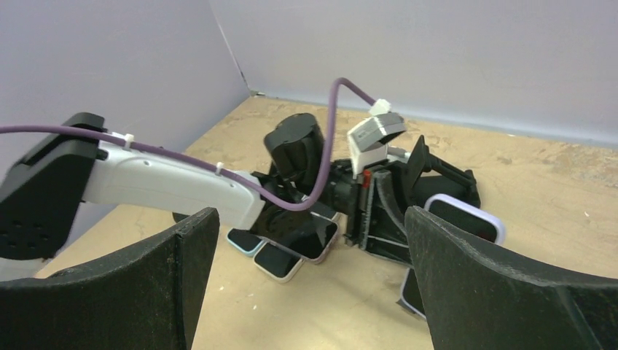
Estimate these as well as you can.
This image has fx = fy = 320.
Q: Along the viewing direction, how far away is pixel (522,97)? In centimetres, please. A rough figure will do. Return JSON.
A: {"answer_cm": 53}
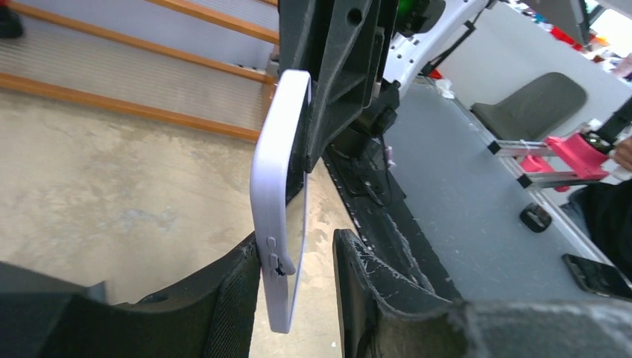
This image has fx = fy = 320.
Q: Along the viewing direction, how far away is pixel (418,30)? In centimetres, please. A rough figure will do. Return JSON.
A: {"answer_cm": 30}
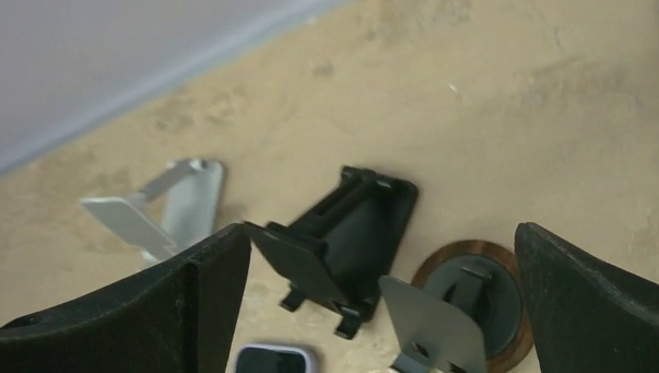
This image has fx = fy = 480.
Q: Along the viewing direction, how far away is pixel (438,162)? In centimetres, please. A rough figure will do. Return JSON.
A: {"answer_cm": 37}
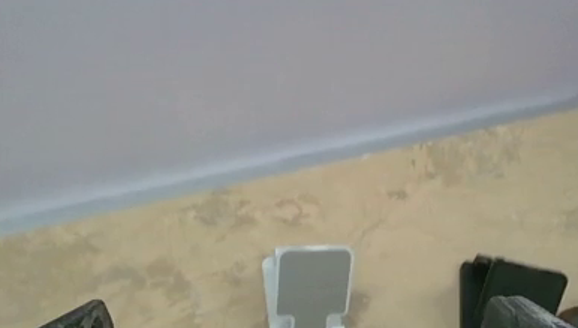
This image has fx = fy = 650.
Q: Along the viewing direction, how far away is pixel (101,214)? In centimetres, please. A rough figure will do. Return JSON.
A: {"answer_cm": 66}
